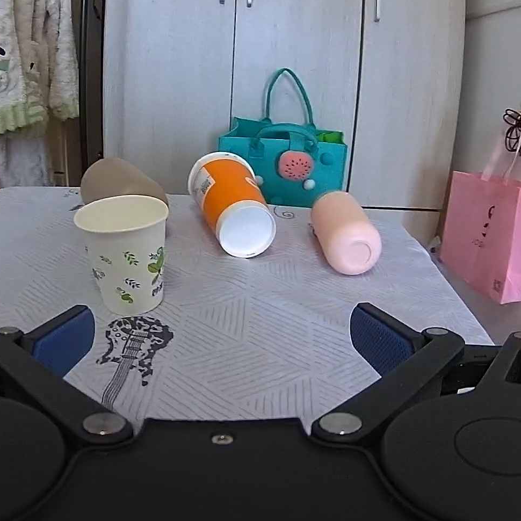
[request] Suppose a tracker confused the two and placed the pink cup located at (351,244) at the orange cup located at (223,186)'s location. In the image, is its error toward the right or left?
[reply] left
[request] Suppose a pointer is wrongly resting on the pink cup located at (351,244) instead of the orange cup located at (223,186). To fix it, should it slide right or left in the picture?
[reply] left
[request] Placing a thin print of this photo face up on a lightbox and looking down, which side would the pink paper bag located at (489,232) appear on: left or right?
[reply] right
